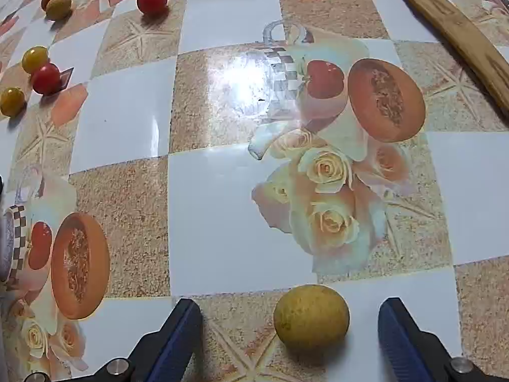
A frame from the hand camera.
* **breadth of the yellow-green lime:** 26 millimetres
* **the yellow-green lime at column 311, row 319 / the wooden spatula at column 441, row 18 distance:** 189 millimetres
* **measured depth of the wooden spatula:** 144 millimetres
